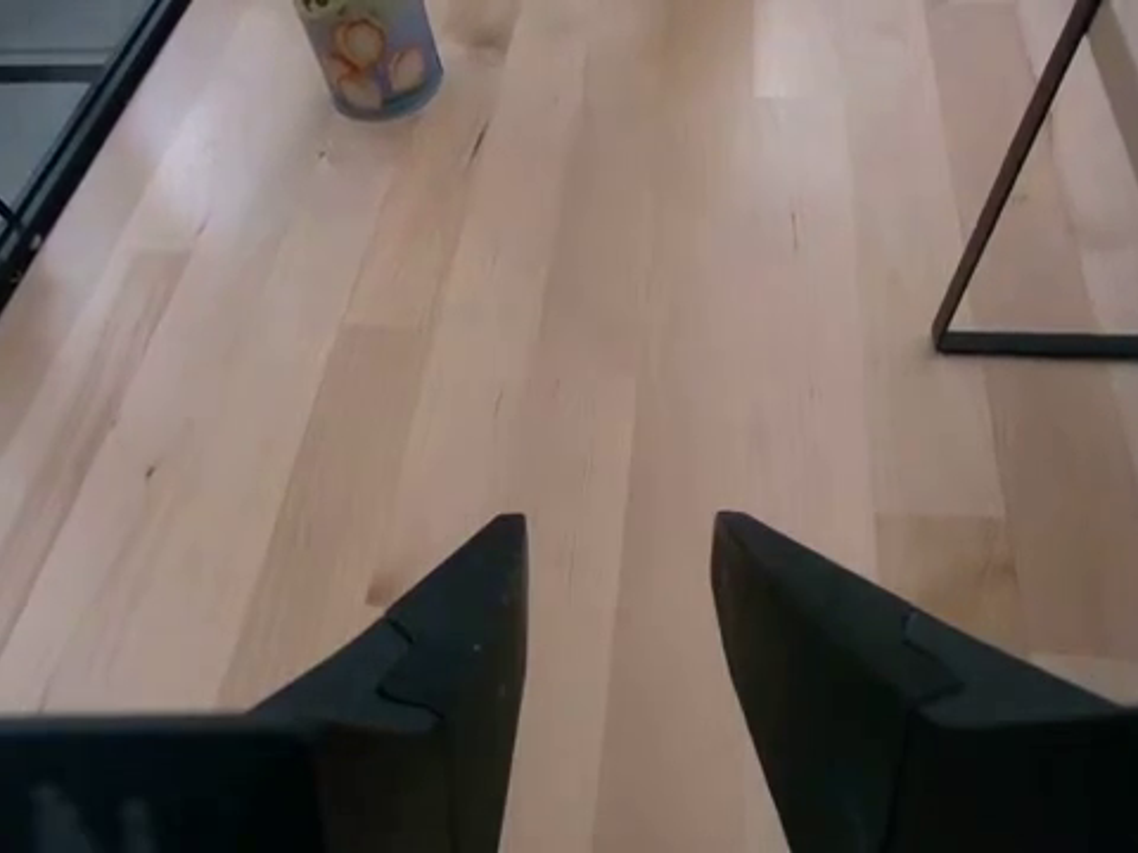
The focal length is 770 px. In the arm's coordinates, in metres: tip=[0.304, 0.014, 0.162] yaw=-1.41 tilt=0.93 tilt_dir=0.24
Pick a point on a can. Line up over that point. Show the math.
Can: pixel (382, 72)
Going straight down, the gripper lands at: (647, 763)
Gap right in the picture ≈ -0.120 m
Gap up in the picture ≈ 0.339 m
Picture right, in the arm's axes = (cos(yaw), sin(yaw)) = (cos(-1.41), sin(-1.41)) = (0.160, -0.987)
Picture up, in the arm's axes = (-sin(yaw), cos(yaw)) = (0.987, 0.160)
Move = gap right × picture right + gap up × picture up = -0.120 × (0.160, -0.987) + 0.339 × (0.987, 0.160) = (0.315, 0.173) m
Target = tip + move = (0.304, 0.014) + (0.315, 0.173) = (0.619, 0.187) m
Length of the move = √(0.315² + 0.173²) = 0.359 m
Already lined up (within 0.02 m)? 0.359 ≥ 0.02, so no
